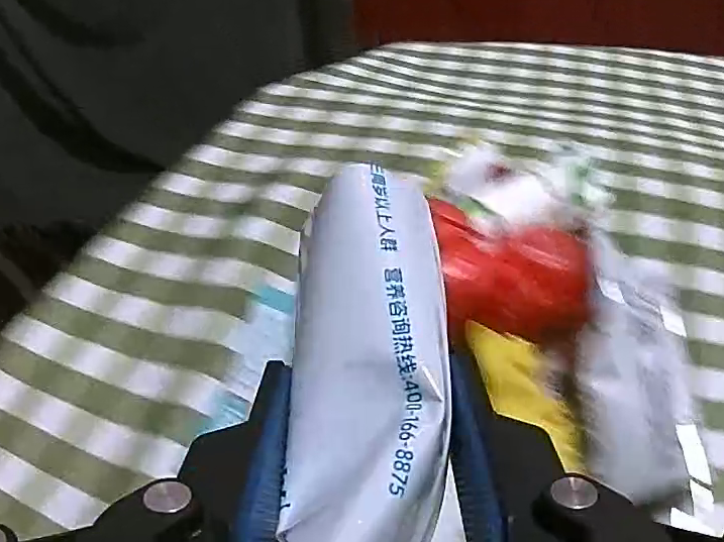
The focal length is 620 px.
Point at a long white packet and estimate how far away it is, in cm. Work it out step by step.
Position in the image: (367, 446)
Endpoints: (290, 415), (448, 428)
Size in the image = sqrt((448 - 290)^2 + (428 - 415)^2) = 159 px
True size: about 2.7 cm
Distance from the camera = focal length * true size / size in the image = 620 * 2.7 / 159 = 10.5 cm
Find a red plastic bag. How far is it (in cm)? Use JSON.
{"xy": [523, 282], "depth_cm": 20.3}
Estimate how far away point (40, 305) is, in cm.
24.4
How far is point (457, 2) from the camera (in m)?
1.278
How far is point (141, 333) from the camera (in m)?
0.231
